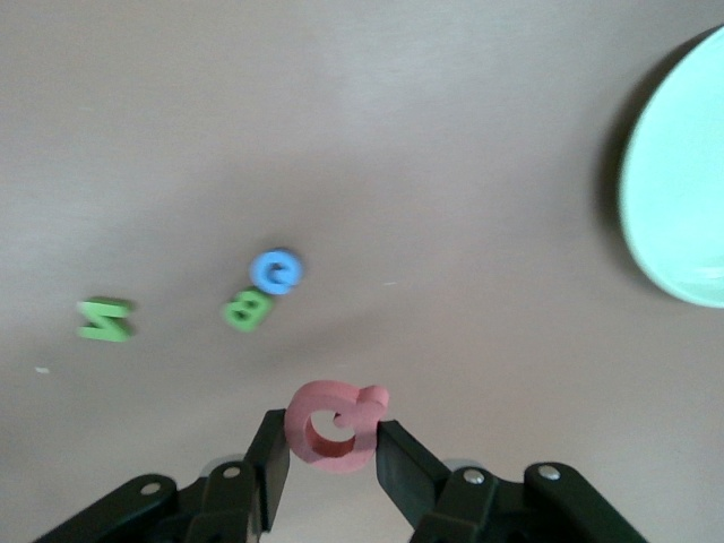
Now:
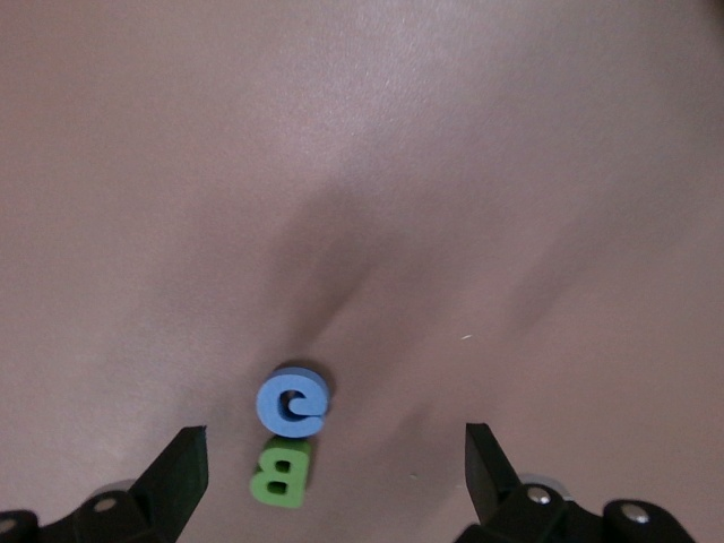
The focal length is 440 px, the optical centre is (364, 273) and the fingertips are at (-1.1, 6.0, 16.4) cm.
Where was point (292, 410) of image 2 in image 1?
[272, 276]
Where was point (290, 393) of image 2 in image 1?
[275, 265]
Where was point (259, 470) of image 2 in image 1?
[232, 301]
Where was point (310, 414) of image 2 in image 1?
[282, 283]
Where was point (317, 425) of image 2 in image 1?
[283, 291]
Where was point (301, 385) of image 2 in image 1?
[285, 264]
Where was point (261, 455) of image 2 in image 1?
[238, 293]
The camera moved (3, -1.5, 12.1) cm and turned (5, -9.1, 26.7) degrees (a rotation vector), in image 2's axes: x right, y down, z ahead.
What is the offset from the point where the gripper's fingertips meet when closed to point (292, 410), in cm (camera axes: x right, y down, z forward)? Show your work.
In image 1: (272, 276)
Lens distortion: small
Without the rotation = (272, 276) rotated by (-5, 9.1, -26.7) degrees = (360, 338)
Disparity in y = 338 - 410 = -72 px
Pixels from centre = 338 - 273 = 65 px
Depth = (focal length × move down - pixels from centre × move ahead) / disparity = (440 × (-1.5) - 65 × 12.1) / (-72) = (-660 - 786.5) / (-72) = -1446.5 / (-72) = 20.1 cm
Right of the camera = (x - centre x) × depth / focal length = (292 - 364) × 20.1 / 440 = -3.3 cm
Down from the camera = (y - centre y) × depth / focal length = (410 - 273) × 20.1 / 440 = 6.3 cm
Offset = (right, down, depth) - fingertips = (-3.3, 6.3, 20.1) - (-1.1, 6.0, 16.4) = (-2.2, 0.3, 3.7) cm
Between the fingers? no
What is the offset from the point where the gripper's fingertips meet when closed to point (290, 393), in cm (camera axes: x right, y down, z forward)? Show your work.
In image 1: (275, 265)
Lens distortion: small
Without the rotation = (275, 265) rotated by (-5, 9.1, -26.7) degrees = (358, 326)
Disparity in x = 358 - 290 = 68 px
Pixels from centre = 358 - 364 = -6 px
Depth = (focal length × move right - pixels from centre × move ahead) / disparity = (440 × 3 - (-6) × 12.1) / 68 = (1320 - (-72.6)) / 68 = 1392.6 / 68 = 20.5 cm
Right of the camera = (x - centre x) × depth / focal length = (290 - 364) × 20.5 / 440 = -3.4 cm
Down from the camera = (y - centre y) × depth / focal length = (393 - 273) × 20.5 / 440 = 5.6 cm
Offset = (right, down, depth) - fingertips = (-3.4, 5.6, 20.5) - (-1.1, 6.0, 16.4) = (-2.3, -0.4, 4.1) cm
Between the fingers? no
